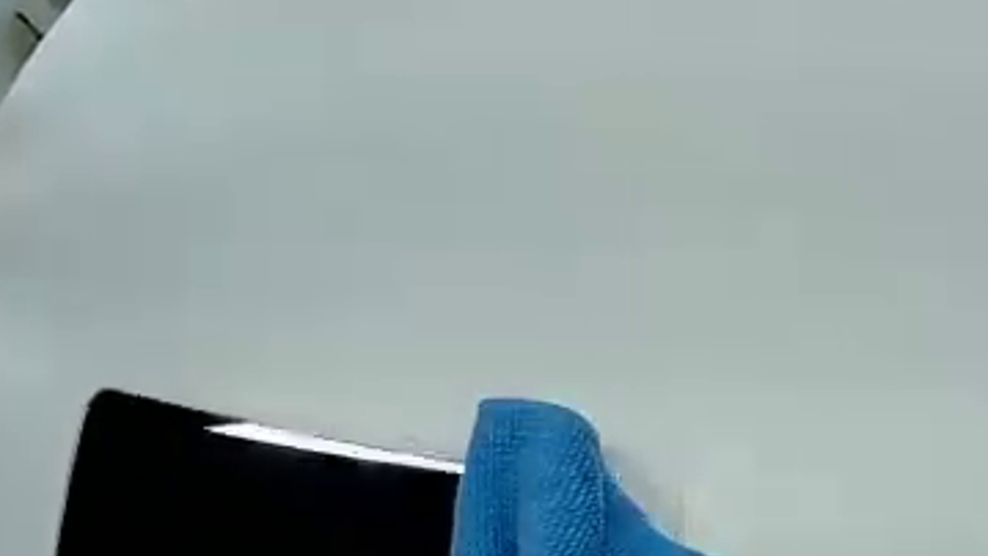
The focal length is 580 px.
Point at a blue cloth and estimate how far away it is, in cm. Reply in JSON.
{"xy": [554, 540], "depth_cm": 10.6}
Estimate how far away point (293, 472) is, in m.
0.158
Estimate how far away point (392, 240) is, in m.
0.185
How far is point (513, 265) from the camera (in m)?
0.169
